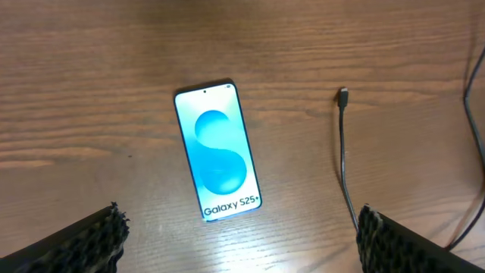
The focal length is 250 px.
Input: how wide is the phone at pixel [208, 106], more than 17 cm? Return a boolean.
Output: False
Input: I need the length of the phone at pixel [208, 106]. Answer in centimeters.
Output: The length of the phone at pixel [208, 106] is about 16.3 cm.
